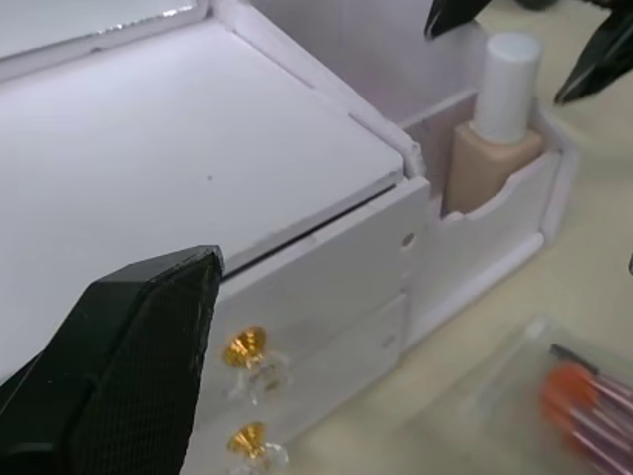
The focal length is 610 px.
Operator: How far away from the viewer does the spot at (2, 255) sit in mm?
Robot: 173 millimeters
Operator: The beige foundation bottle at (495, 134) — depth in mm?
Robot: 268 millimeters
Operator: Is the spot at (468, 242) more distant from the camera than 210 millimeters? Write 1 for yes and 0 for no.
Robot: 1
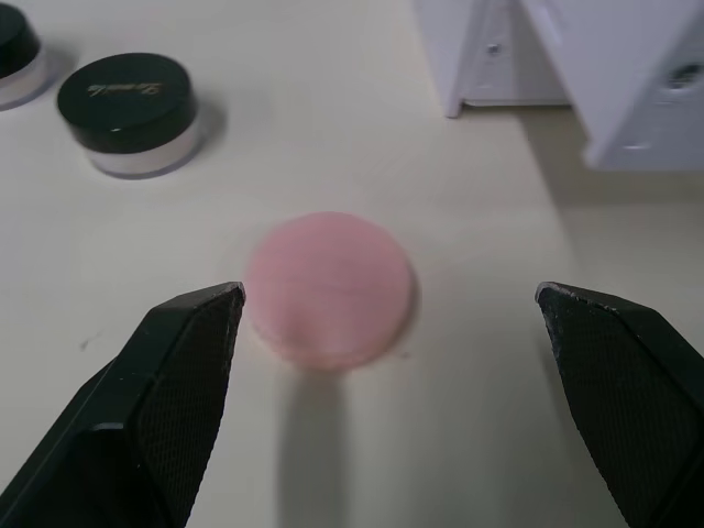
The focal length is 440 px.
Operator: How far away from the viewer does the pink makeup sponge at (330, 288) sit in mm?
Robot: 143 millimeters
Operator: The spot at (201, 176) — depth in mm?
Robot: 181 millimeters
Operator: Is the spot at (220, 131) more distant from the camera than 90 millimeters? Write 1 for yes and 0 for no.
Robot: 1
